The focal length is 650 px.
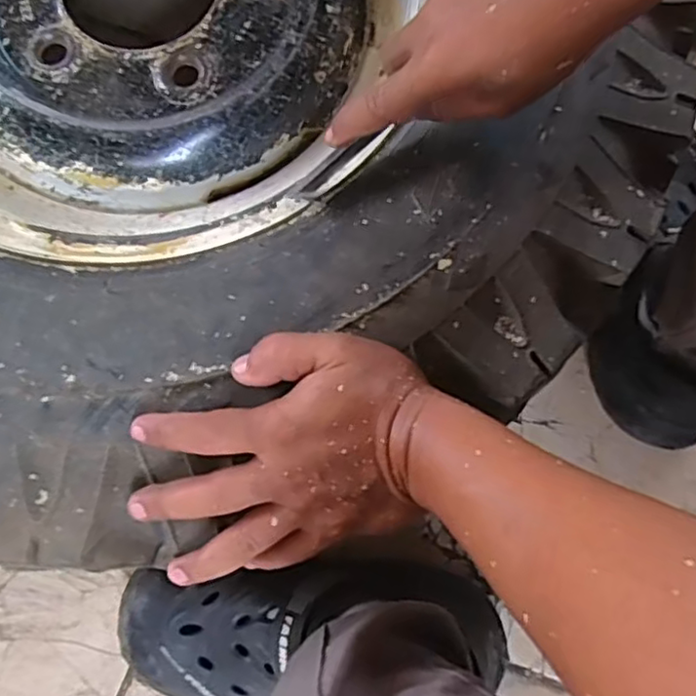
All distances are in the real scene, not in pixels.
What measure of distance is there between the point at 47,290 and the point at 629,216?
35.1cm

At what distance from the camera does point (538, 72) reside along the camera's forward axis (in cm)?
30.3

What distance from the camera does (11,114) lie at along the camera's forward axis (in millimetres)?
421

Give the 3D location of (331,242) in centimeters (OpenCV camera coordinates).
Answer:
(-1.0, -6.3, 38.2)

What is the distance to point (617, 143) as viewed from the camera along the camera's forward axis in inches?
15.75

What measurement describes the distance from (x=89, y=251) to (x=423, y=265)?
0.687 feet

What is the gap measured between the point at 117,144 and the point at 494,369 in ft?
0.93

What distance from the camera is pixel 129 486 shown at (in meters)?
0.36

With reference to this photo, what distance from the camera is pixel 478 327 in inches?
14.82

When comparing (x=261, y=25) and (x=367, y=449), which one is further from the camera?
(x=261, y=25)

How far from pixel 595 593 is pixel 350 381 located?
0.488ft

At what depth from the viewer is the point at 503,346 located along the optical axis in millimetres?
380

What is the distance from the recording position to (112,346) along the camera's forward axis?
0.36m

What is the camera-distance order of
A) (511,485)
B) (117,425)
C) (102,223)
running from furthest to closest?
(102,223), (117,425), (511,485)

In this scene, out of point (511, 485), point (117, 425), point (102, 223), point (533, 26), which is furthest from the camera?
point (102, 223)

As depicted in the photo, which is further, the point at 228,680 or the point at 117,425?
the point at 228,680

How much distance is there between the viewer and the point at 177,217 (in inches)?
17.66

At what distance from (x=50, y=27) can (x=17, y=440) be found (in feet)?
0.98

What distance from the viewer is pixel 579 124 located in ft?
1.28

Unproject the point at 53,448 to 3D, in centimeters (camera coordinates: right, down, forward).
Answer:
(-15.8, 5.3, 35.2)

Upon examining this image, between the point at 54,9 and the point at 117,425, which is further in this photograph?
the point at 54,9

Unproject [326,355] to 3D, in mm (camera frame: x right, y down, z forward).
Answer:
(-11, 3, 332)
